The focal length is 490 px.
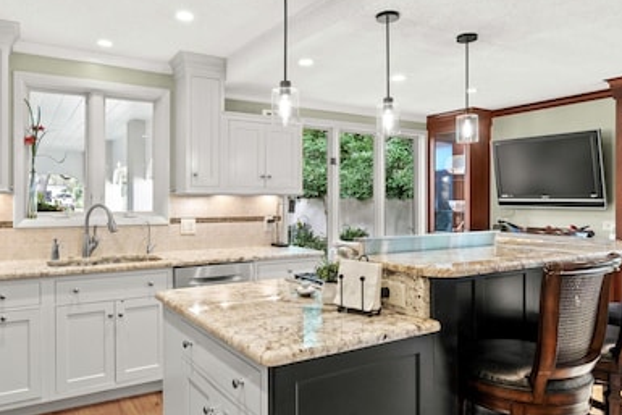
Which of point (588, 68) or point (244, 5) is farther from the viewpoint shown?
point (588, 68)

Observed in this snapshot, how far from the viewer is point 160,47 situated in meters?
3.75

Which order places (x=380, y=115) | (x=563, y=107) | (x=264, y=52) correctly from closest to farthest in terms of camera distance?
1. (x=380, y=115)
2. (x=264, y=52)
3. (x=563, y=107)

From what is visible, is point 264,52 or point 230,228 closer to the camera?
point 264,52

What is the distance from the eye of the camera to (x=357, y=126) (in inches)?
221

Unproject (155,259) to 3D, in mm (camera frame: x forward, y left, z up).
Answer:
(3725, 1182, -390)

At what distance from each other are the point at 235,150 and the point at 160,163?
2.18 ft

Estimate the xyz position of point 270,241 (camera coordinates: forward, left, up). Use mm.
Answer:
(4850, 403, -329)

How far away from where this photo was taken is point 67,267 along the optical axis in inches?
132

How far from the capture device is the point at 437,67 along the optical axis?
3.90 m

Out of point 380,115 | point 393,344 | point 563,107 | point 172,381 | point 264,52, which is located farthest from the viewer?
point 563,107

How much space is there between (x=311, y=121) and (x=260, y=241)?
1.44 metres

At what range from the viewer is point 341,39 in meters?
3.15

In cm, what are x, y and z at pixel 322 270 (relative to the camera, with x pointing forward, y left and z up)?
(225, -5, -28)

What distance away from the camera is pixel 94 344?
11.0 feet

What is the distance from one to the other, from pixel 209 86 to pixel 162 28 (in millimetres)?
825

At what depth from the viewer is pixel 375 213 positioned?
5901 millimetres

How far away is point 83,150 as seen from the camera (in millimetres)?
4028

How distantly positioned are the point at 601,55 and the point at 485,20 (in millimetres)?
1353

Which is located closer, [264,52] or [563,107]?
[264,52]

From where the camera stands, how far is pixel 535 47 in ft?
11.3

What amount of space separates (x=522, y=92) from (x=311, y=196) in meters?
2.40

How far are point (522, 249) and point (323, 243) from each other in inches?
115
